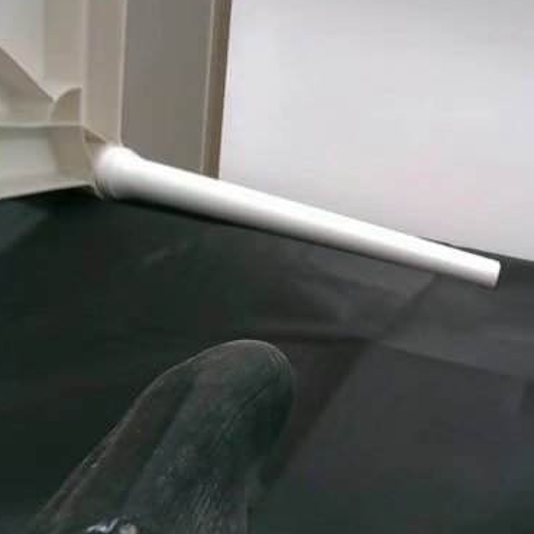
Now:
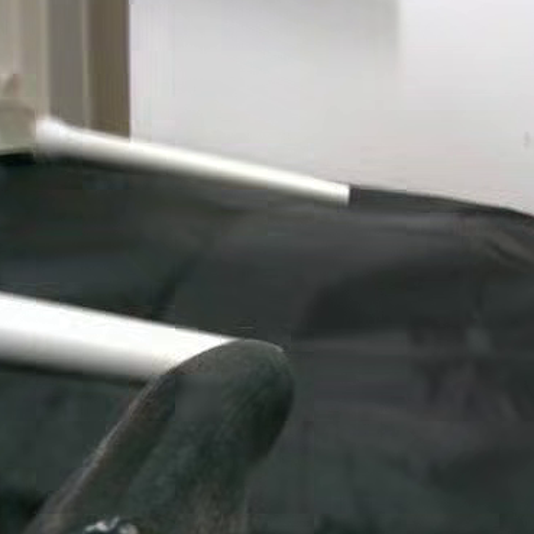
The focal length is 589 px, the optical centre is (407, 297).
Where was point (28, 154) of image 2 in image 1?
[88, 188]
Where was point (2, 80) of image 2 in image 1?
[54, 99]
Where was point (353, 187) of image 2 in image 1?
[504, 261]
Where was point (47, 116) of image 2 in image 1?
[113, 147]
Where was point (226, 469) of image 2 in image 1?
on the gripper
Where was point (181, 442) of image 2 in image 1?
on the gripper
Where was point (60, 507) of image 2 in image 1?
on the gripper
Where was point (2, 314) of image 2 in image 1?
out of view
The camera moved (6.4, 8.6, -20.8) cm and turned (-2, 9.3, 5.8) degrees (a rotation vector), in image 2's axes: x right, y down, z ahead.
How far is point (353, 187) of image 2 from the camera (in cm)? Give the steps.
In image 1: (504, 261)
Lens distortion: small
With the camera's turn undone = (504, 261) rotated by (2, -9.3, -5.8) degrees = (403, 236)
Disparity in x = 403 - 353 = 50 px
Pixels from centre = 403 - 407 = -4 px
Depth = (focal length * move right - pixels from centre * move ahead) / disparity = (589 * 6.4 - (-4) * (-20.8)) / 50 = (3769.6 - 83.2) / 50 = 3686.4 / 50 = 73.7 cm
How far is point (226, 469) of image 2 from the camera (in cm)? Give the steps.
In image 1: it moves with the camera, so can't triangulate
Depth by eye ≈ 7.1 cm
